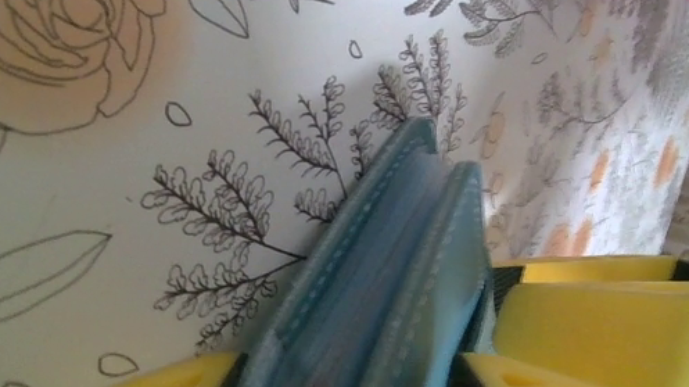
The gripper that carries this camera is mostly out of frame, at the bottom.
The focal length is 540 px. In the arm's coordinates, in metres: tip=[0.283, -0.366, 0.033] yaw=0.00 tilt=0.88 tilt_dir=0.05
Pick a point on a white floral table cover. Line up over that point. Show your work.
White floral table cover: pixel (162, 50)
Going straight down, the gripper lands at: (352, 377)
Offset right in the picture ≈ -0.017 m
Offset up in the picture ≈ 0.057 m
Picture right, in the arm's axes = (cos(yaw), sin(yaw)) = (cos(0.00), sin(0.00)) = (1.000, 0.000)
Picture up, in the arm's axes = (-sin(yaw), cos(yaw)) = (0.000, 1.000)
Move = offset right × picture right + offset up × picture up = -0.017 × (1.000, 0.000) + 0.057 × (0.000, 1.000) = (-0.017, 0.057) m
New position = tip + move = (0.283, -0.366) + (-0.017, 0.057) = (0.266, -0.309) m
Distance to move = √((-0.017)² + 0.057²) = 0.059 m
Lined up already (within 0.02 m)? 0.059 ≥ 0.02, so no
